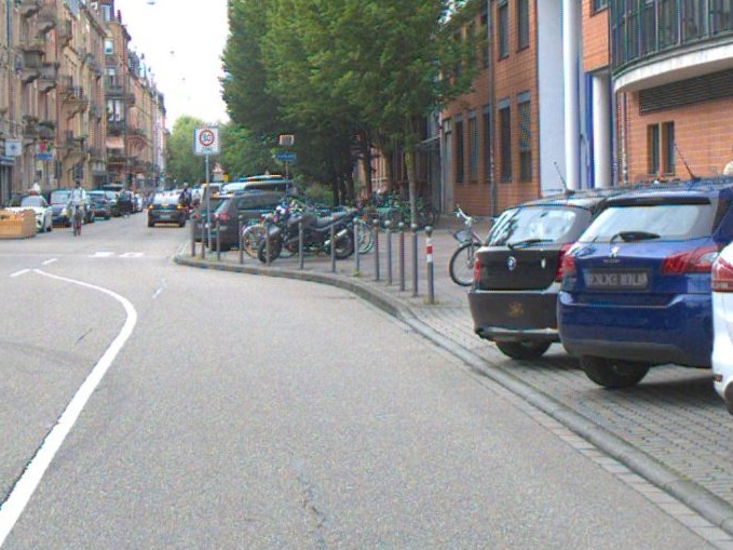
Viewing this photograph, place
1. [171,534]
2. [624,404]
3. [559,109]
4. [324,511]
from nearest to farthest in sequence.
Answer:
[171,534], [324,511], [624,404], [559,109]

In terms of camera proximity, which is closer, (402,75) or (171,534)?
(171,534)

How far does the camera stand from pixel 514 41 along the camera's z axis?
176ft

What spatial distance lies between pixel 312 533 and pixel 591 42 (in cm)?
3586

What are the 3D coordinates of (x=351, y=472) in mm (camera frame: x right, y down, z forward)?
(-86, 1019, 9532)

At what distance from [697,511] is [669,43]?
24.0 metres

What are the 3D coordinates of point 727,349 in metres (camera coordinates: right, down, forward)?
(1.95, 0.38, 9.62)

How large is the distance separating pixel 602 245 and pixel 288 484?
3.94m

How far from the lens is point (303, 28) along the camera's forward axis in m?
52.2

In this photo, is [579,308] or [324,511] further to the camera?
[579,308]

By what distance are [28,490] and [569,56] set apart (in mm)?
39401

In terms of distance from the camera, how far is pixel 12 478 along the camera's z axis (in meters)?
9.24

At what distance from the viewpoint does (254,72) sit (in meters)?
75.5

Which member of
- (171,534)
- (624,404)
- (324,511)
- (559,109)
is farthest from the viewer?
(559,109)

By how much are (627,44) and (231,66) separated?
4276 cm

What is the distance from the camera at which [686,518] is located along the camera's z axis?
8.24m

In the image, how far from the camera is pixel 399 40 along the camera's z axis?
172ft

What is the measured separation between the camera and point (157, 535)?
25.3 ft

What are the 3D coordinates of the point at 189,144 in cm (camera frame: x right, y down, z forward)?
(-429, -303, 4208)

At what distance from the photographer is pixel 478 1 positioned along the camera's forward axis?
196 ft

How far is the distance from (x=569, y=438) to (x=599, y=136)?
109 ft

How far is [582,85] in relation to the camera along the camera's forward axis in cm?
5061
